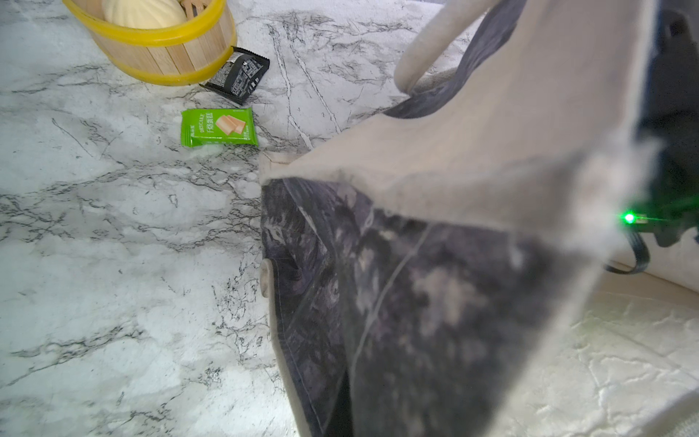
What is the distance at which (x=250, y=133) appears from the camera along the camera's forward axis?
0.30 metres

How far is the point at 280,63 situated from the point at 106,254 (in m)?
0.30

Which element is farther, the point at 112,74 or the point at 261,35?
the point at 261,35

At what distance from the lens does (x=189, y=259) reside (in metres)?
0.26

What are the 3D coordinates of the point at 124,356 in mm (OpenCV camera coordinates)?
(-220, 120, 231)

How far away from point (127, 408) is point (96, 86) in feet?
1.09

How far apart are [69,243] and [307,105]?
0.30 metres

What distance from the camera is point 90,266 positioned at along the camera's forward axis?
0.797 feet

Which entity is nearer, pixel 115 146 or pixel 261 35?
pixel 115 146

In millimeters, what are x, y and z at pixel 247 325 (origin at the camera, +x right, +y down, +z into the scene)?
(-115, 103, 258)

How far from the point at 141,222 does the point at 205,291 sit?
0.325 feet

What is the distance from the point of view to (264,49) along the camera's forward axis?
0.35m

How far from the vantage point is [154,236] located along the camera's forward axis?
0.26 m

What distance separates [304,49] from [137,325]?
386 millimetres

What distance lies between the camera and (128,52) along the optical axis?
26.7 centimetres

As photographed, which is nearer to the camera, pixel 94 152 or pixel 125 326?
pixel 125 326

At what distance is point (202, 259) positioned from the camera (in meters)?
0.27

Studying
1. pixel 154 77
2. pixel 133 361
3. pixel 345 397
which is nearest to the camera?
pixel 345 397

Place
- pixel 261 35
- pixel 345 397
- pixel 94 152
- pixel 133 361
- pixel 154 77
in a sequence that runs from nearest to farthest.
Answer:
pixel 345 397
pixel 133 361
pixel 94 152
pixel 154 77
pixel 261 35

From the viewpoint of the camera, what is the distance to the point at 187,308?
251 mm

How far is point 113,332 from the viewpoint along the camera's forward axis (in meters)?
0.23

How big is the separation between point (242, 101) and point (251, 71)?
0.04 m

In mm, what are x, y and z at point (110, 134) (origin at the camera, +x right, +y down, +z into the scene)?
(-281, -93, 278)
